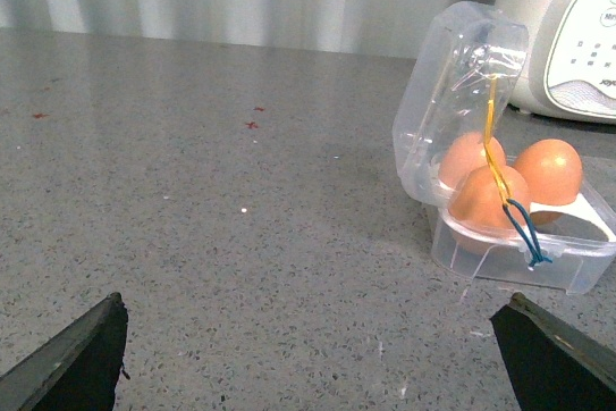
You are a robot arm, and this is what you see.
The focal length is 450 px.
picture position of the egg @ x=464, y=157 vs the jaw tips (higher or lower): higher
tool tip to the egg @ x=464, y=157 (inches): 8
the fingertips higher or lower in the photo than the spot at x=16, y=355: higher
